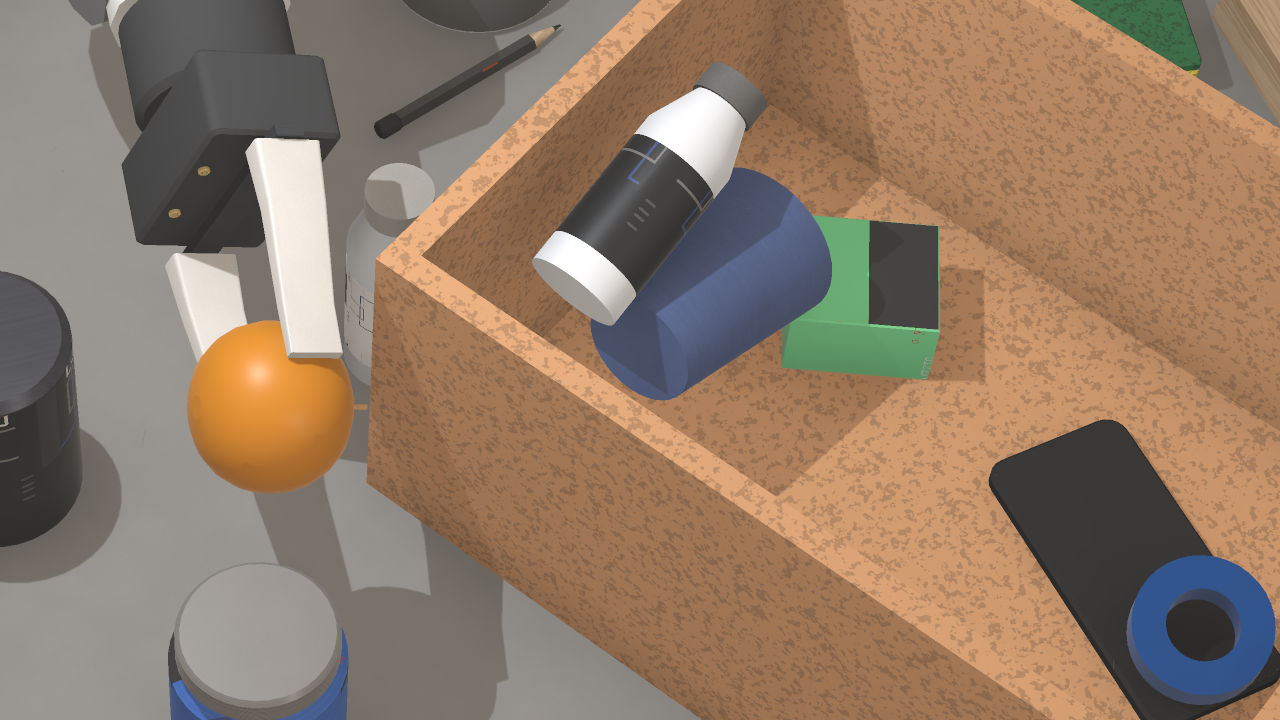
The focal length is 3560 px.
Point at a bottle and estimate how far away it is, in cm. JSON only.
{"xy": [650, 195], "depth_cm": 148.2}
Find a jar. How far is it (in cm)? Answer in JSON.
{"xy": [258, 649], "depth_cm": 137.5}
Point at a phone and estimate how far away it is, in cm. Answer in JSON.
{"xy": [1112, 550], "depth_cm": 157.0}
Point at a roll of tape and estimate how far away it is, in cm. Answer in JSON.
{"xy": [1215, 589], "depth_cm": 152.5}
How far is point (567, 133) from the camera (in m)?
1.494
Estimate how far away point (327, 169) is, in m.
1.664
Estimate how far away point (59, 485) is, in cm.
151.9
